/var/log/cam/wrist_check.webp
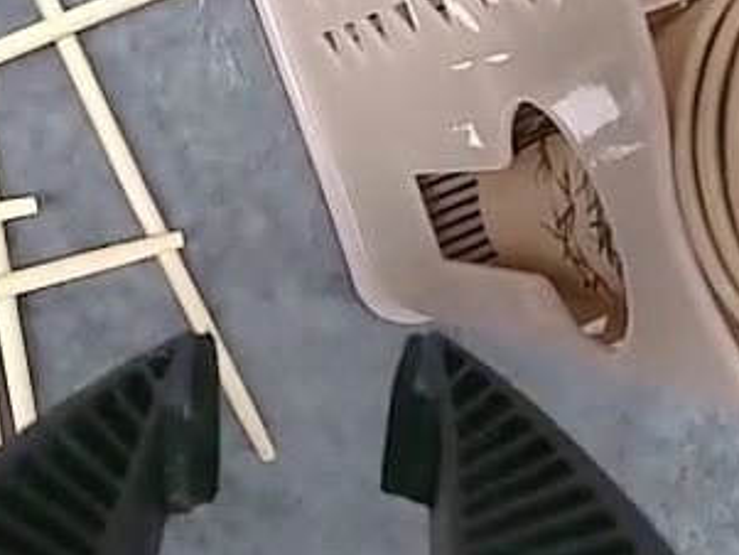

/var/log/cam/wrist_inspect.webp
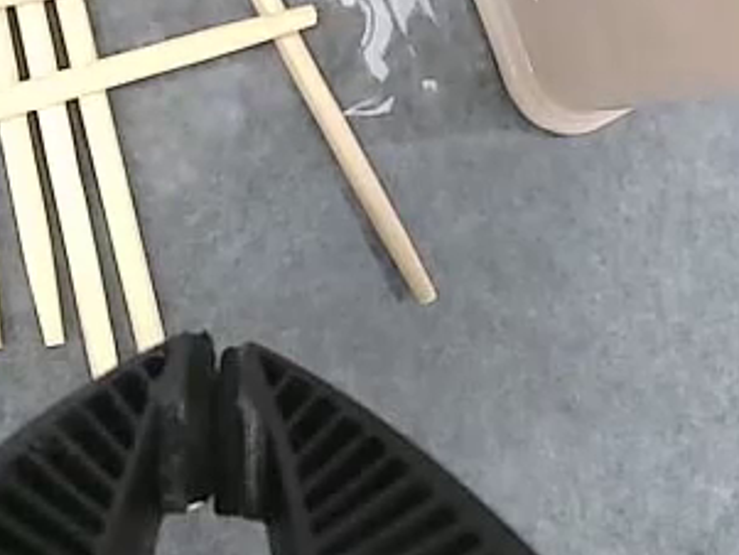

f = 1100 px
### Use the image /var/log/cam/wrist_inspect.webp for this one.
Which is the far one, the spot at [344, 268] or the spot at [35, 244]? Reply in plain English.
The spot at [344, 268] is the more distant one.

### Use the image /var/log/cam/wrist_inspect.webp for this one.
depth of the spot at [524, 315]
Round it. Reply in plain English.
Approximately 26 cm.

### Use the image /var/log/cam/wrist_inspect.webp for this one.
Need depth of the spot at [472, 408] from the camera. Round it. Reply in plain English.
About 26 cm from the camera.

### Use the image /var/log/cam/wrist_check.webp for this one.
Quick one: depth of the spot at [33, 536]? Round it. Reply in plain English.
Looks like 10 cm.

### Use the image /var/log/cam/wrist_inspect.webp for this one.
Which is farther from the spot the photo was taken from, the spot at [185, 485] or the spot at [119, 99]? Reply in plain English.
It would be the spot at [119, 99].

